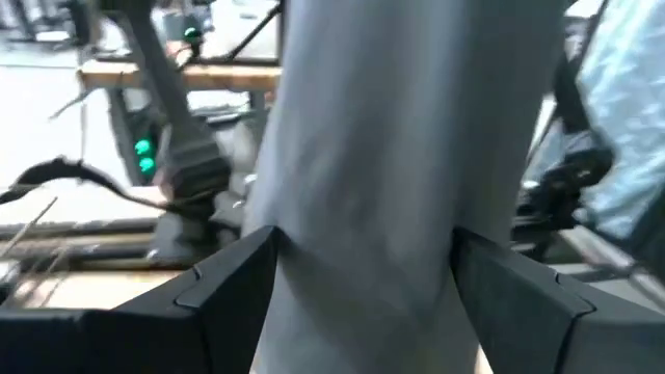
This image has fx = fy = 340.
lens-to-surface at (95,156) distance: 227.2 centimetres.
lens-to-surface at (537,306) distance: 6.7 centimetres.
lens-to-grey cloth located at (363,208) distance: 10.4 centimetres.
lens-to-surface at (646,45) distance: 162.3 centimetres.
